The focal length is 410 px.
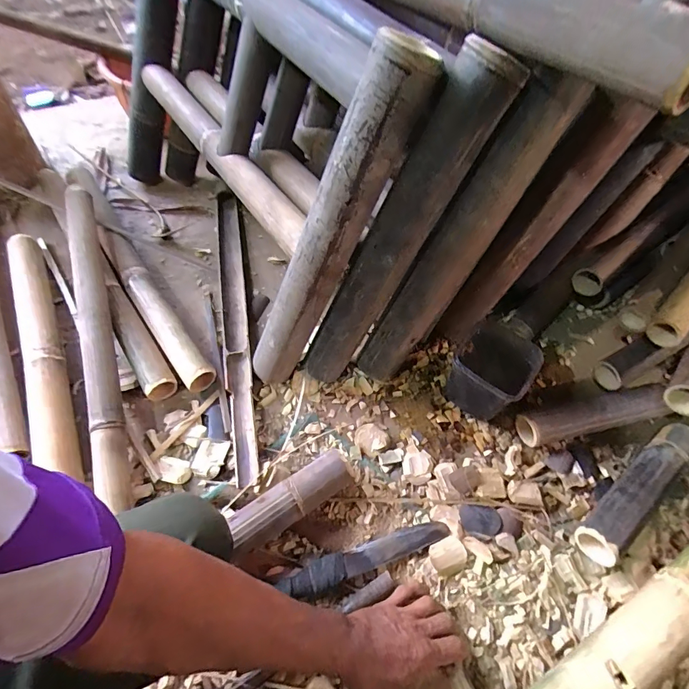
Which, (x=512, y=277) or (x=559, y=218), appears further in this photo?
(x=512, y=277)

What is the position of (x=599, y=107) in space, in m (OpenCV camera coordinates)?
(0.304, -0.283, 0.485)

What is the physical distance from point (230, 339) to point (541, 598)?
602 mm

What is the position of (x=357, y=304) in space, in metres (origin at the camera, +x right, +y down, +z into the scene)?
(0.019, -0.057, 0.574)

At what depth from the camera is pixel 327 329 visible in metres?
0.631

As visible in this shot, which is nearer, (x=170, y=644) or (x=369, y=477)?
(x=170, y=644)

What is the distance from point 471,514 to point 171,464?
1.484 feet

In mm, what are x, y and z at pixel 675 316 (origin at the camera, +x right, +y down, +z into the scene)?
(477, -40, 585)

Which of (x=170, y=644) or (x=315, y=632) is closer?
(x=170, y=644)

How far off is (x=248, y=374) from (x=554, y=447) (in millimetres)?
515

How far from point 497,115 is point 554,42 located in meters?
0.077

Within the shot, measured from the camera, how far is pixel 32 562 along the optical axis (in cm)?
21.1

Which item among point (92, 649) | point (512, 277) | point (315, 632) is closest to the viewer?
point (92, 649)

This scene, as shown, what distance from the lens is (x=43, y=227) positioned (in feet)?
2.859

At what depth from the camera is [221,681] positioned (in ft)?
1.560

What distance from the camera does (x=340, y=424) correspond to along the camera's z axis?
67.1 cm

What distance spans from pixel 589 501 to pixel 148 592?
0.607 m

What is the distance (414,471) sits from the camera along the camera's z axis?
62.8cm

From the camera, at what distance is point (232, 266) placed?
80.6 cm

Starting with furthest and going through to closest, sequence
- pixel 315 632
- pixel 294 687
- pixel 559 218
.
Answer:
1. pixel 559 218
2. pixel 294 687
3. pixel 315 632

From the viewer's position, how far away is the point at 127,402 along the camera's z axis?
0.657 m

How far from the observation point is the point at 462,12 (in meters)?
0.400

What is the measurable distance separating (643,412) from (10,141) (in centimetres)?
130.4
